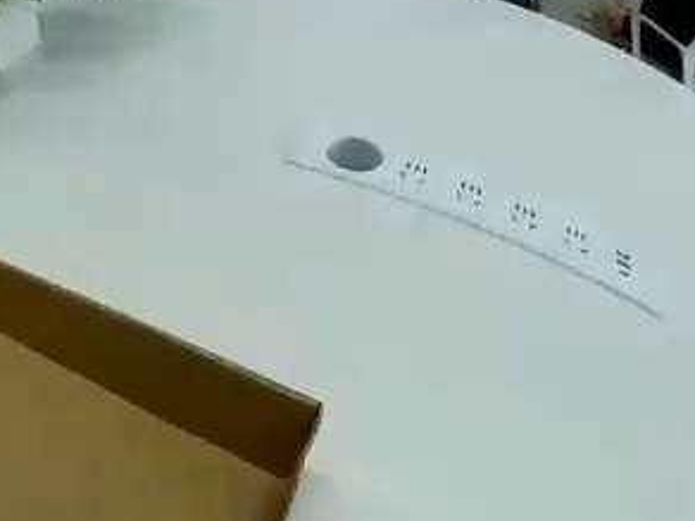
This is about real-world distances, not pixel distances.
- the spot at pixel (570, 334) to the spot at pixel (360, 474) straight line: 159mm.
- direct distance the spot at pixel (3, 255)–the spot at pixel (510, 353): 321mm.
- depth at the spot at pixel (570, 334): 284mm.
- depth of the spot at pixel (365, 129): 395mm.
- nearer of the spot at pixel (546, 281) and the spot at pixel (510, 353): The spot at pixel (510, 353).
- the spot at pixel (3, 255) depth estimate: 276mm.
